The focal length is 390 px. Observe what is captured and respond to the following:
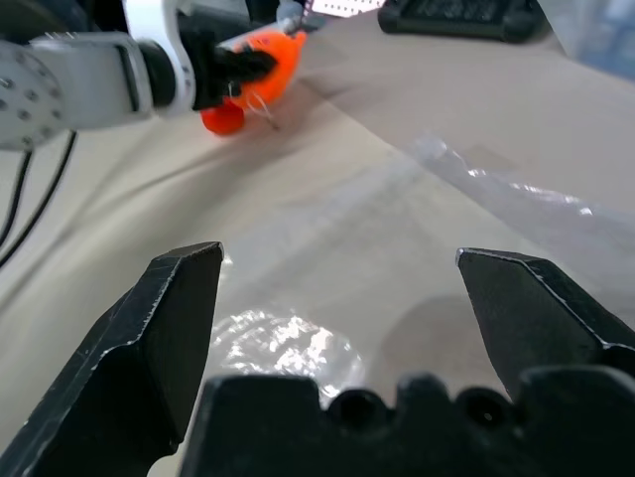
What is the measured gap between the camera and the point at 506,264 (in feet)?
0.265

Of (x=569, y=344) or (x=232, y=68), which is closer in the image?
(x=569, y=344)

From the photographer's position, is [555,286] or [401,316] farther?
[401,316]

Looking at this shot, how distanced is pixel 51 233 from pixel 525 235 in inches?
14.58

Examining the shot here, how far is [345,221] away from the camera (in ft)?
0.952

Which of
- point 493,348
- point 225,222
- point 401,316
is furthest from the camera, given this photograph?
point 225,222

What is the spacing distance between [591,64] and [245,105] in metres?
0.352

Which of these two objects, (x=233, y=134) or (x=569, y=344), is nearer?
(x=569, y=344)

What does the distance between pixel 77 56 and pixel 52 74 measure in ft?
0.065

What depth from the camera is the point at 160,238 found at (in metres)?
0.312

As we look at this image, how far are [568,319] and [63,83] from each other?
28.3 centimetres

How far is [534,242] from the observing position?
0.245m

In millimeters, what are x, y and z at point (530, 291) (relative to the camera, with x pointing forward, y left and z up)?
(73, -41, -10)

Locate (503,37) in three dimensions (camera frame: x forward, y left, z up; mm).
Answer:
(449, -221, 230)

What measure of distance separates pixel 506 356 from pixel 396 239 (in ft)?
0.621

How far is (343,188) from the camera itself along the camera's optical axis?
320 mm

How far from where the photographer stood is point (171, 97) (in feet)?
0.973

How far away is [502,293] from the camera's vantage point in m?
0.083

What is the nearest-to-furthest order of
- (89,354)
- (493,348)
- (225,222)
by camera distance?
(89,354) < (493,348) < (225,222)

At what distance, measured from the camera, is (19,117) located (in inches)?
8.76

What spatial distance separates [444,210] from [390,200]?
0.134ft

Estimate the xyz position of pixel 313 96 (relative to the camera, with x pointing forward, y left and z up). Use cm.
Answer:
(44.1, -0.1, 15.8)

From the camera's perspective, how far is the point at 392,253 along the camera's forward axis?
10.21 inches
